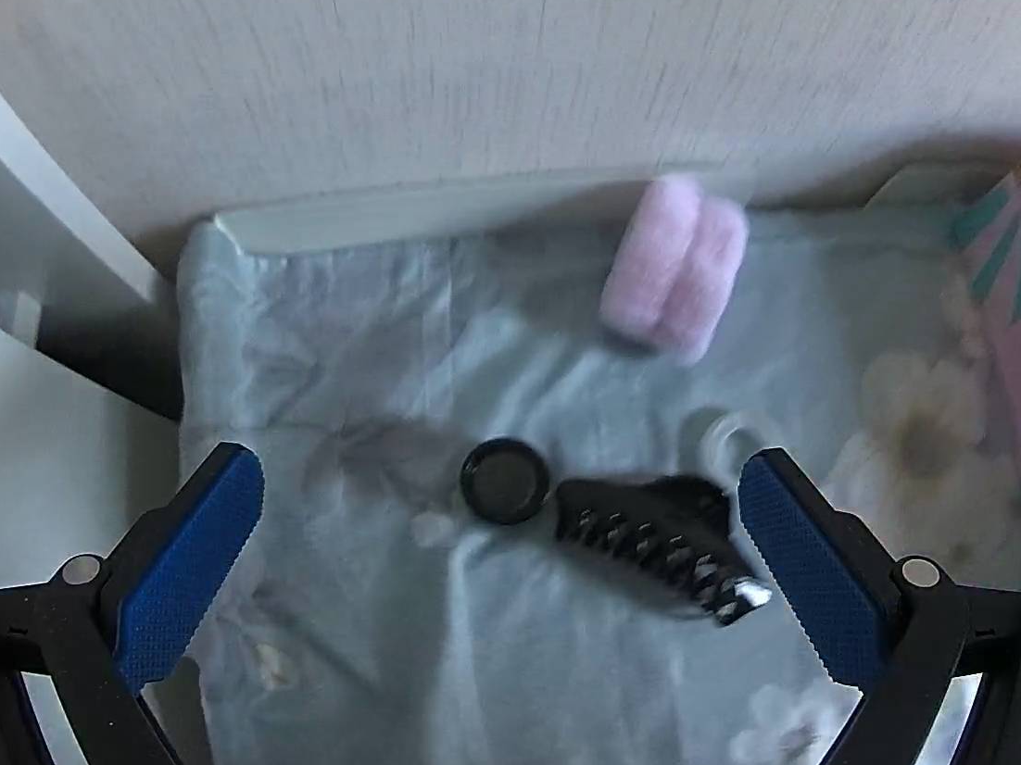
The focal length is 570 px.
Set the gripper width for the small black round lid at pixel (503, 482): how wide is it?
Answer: approximately 0.04 m
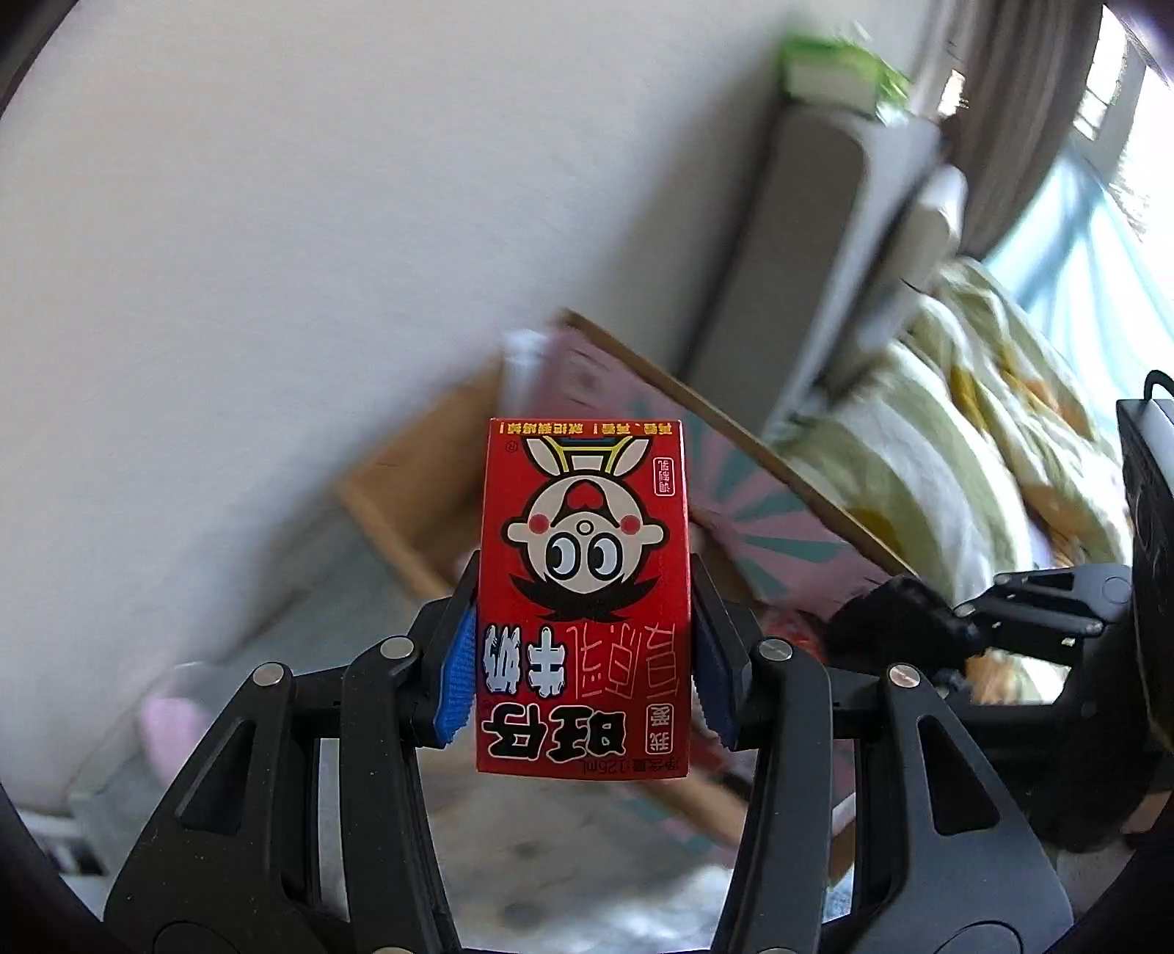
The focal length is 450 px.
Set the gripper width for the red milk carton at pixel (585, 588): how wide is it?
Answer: approximately 0.05 m
